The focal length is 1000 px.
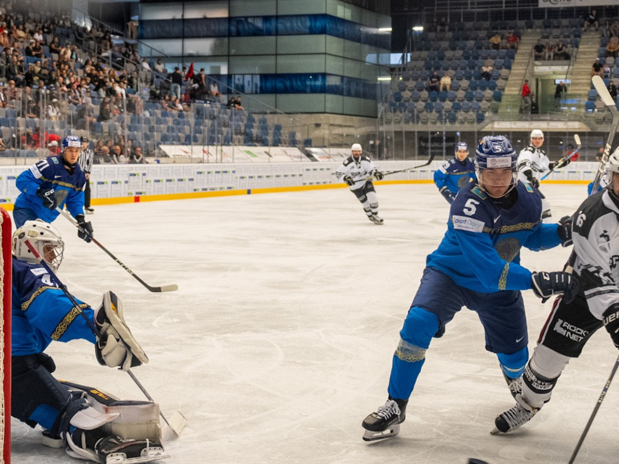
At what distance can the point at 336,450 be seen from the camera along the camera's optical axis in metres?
4.07

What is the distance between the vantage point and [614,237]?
13.3 feet

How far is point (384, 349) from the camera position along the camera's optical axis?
6146 mm

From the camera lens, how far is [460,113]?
30500 mm

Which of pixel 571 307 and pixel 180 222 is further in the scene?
pixel 180 222

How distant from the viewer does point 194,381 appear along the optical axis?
510 centimetres

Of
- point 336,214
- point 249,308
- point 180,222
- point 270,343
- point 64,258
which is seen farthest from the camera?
point 336,214

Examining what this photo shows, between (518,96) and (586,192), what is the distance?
29.2 feet

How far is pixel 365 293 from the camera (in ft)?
27.4

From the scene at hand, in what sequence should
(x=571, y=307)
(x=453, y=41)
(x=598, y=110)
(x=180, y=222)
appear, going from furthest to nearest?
(x=453, y=41), (x=598, y=110), (x=180, y=222), (x=571, y=307)

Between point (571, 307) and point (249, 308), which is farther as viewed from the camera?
point (249, 308)

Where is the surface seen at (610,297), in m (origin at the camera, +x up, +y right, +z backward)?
(-0.25, 1.16, -3.96)

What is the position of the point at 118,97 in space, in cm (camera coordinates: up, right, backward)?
(263, -374, -1947)

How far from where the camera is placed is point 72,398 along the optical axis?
387 cm

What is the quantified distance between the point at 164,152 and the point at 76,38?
7.45 metres

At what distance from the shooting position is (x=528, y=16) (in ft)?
122

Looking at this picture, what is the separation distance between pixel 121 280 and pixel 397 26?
30.9 m

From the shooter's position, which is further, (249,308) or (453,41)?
(453,41)

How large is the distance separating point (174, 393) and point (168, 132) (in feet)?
53.5

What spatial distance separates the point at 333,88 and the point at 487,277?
29708mm

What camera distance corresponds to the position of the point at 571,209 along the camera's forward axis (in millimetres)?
18709

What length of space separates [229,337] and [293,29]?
27.9m

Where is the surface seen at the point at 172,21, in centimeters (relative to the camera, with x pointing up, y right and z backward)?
(722, -472, -3432)
